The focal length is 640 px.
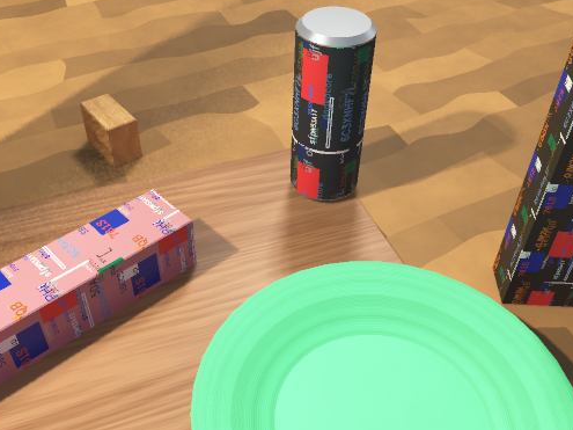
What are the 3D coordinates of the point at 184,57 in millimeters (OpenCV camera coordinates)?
(-105, -162, 659)

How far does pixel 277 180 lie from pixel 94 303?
0.606 feet

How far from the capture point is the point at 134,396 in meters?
0.358

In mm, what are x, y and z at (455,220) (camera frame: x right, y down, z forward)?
(127, 4, 481)

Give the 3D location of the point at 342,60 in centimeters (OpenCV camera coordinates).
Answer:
(3.5, -9.8, 40.8)

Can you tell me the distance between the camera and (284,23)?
0.722m

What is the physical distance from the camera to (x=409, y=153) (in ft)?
1.783

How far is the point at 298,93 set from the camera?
439 mm

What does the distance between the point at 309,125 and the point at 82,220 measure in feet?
0.591

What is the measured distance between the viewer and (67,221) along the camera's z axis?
46.6cm

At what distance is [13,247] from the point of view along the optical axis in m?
0.445

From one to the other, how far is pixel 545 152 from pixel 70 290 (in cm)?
28.2

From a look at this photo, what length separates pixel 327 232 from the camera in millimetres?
464

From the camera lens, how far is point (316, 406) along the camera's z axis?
352 millimetres

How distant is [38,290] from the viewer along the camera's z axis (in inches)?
14.29
